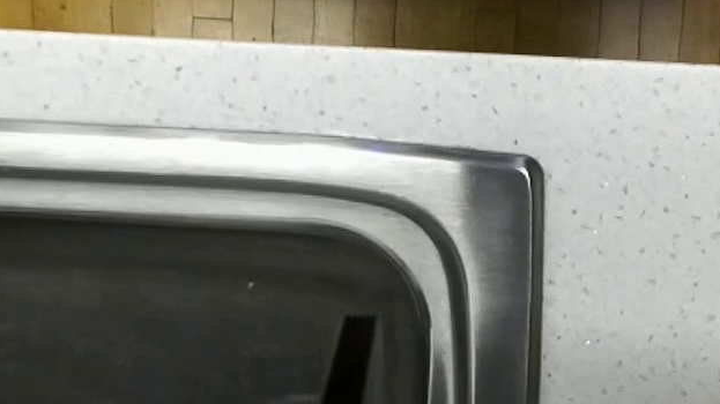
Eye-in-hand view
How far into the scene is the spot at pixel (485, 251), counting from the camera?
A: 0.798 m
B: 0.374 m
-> B: 0.374 m
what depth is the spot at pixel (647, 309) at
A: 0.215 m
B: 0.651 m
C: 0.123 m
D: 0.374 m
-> D: 0.374 m
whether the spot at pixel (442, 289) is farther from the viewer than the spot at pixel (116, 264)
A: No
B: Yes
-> A: No
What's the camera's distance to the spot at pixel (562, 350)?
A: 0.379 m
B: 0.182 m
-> A: 0.379 m
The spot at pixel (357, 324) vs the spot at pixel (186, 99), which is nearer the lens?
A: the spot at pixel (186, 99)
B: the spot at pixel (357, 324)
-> B: the spot at pixel (357, 324)
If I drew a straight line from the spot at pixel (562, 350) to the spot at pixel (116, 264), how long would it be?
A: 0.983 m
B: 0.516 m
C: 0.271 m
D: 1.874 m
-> C: 0.271 m
